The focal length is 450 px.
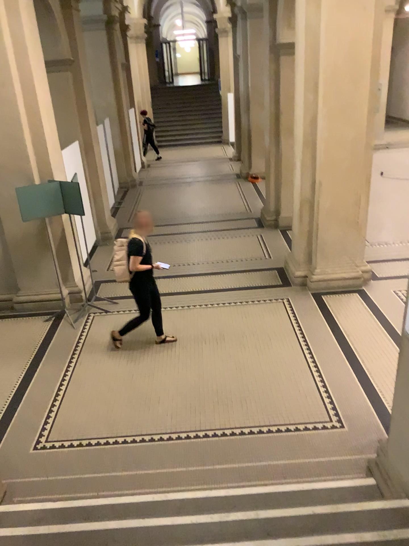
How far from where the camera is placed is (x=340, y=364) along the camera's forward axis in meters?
4.75

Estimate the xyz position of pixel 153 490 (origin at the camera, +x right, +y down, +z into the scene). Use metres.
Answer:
(-0.37, 1.65, 3.35)

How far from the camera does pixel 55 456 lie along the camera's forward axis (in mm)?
3846

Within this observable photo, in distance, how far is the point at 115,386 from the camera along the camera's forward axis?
4660mm

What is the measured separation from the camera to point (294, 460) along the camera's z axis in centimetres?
365

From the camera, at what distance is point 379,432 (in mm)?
3861

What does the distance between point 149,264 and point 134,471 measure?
204cm

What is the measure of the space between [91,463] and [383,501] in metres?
2.26

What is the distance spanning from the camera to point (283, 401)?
431 cm

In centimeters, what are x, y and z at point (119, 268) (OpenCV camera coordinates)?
(-89, 2, 480)

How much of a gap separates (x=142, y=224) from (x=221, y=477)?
259 cm

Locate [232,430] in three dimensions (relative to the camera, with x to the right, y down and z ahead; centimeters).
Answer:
(25, 145, 401)

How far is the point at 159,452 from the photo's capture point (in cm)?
384

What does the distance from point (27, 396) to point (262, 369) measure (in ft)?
7.92

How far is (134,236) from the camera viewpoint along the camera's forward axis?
4.77 meters

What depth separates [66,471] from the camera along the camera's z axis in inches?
146

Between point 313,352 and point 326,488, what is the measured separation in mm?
1905
